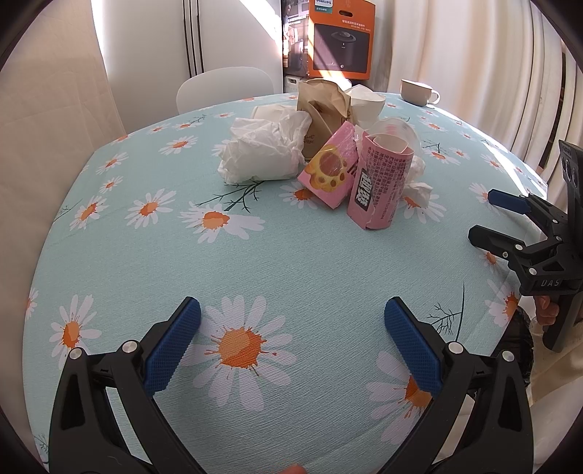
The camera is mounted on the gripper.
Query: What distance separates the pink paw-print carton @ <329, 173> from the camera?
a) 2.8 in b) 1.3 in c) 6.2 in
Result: c
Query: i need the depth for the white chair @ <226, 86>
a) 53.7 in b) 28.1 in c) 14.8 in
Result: b
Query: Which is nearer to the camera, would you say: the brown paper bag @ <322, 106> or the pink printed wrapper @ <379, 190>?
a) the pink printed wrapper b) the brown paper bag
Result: a
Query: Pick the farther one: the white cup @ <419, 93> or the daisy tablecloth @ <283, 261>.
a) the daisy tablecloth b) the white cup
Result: b
